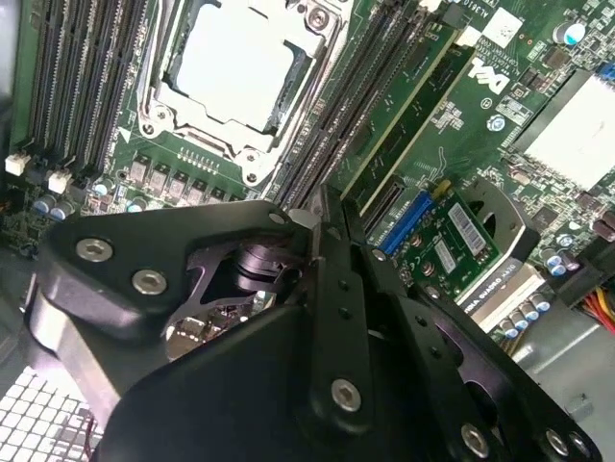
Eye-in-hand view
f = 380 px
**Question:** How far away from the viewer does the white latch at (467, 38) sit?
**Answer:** roughly 5.7in

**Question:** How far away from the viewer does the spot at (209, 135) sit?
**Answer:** roughly 7.3in

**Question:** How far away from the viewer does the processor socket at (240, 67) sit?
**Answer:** roughly 6.5in

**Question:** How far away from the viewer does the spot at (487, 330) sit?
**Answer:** roughly 9.4in

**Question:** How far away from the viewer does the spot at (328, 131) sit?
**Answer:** roughly 7.3in

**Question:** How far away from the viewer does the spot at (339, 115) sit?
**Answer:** roughly 7.2in

